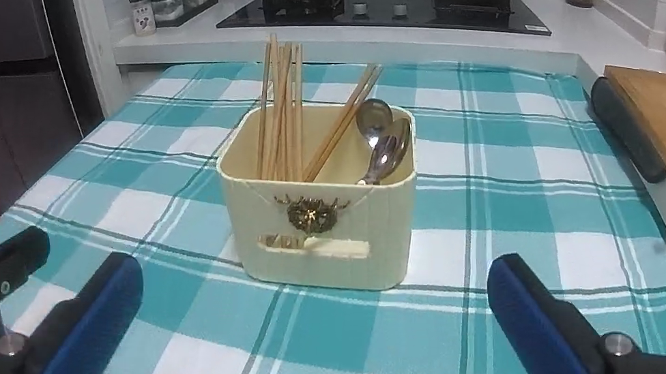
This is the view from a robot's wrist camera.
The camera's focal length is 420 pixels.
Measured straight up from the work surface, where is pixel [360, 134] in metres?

Around 0.097 m.

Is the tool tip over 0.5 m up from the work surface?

No.

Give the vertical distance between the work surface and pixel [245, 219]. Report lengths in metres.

Around 0.079 m.

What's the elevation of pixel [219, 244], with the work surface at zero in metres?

Around 0.000 m.

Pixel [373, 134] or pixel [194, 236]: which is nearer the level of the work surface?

Pixel [194, 236].

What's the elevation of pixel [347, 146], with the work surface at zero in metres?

Around 0.080 m.

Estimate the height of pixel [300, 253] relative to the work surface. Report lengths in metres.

Around 0.045 m.

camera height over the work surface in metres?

Around 0.310 m.

